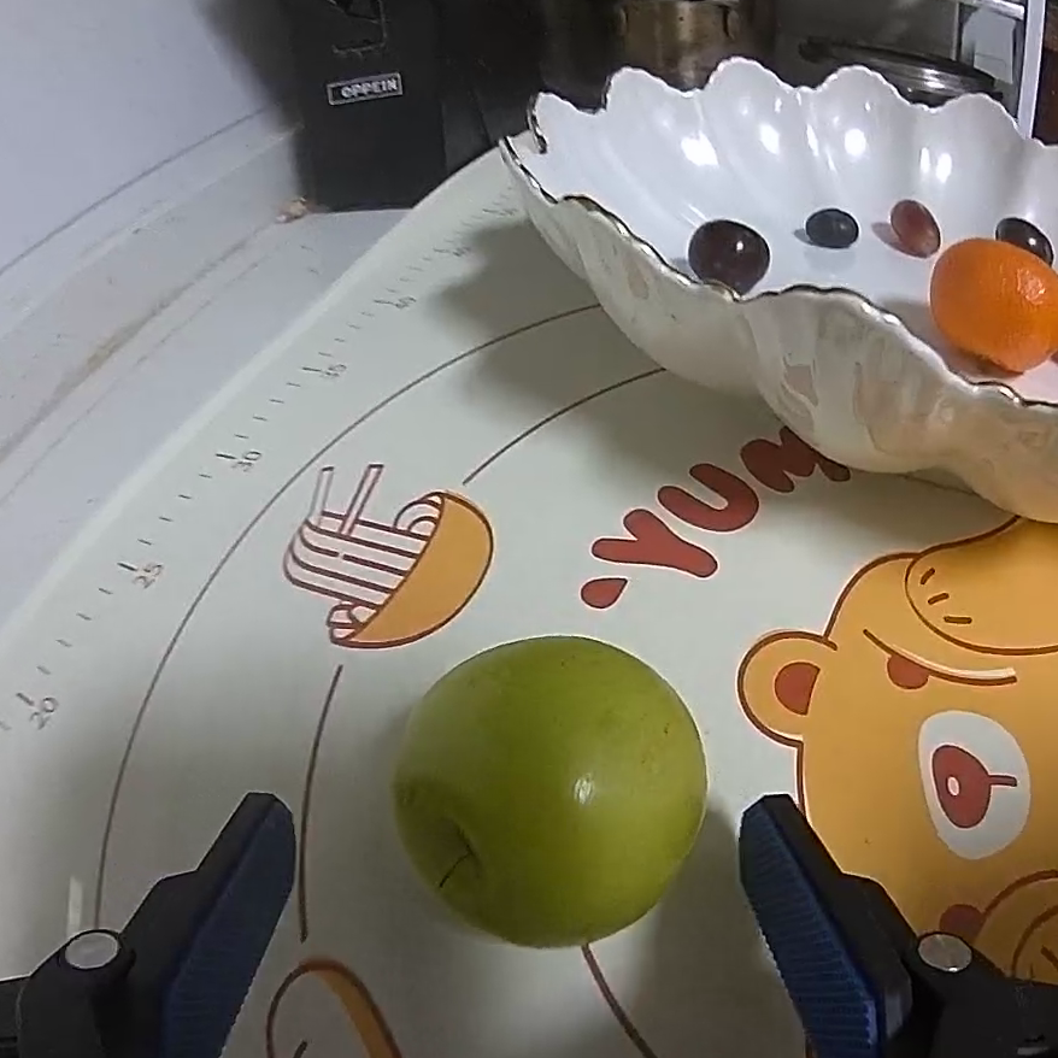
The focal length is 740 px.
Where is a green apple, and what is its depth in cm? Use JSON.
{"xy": [546, 768], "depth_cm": 9.6}
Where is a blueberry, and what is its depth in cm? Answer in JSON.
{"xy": [727, 251], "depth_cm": 21.9}
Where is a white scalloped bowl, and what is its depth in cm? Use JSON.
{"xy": [834, 338], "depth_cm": 11.6}
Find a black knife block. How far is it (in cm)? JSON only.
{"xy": [405, 93], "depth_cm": 29.8}
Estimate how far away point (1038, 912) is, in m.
0.11
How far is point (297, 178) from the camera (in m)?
0.36
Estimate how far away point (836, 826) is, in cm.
12.8
